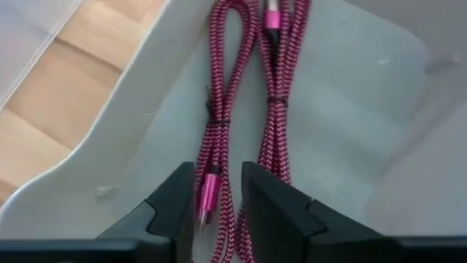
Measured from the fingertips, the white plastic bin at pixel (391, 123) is 11.2 centimetres away.
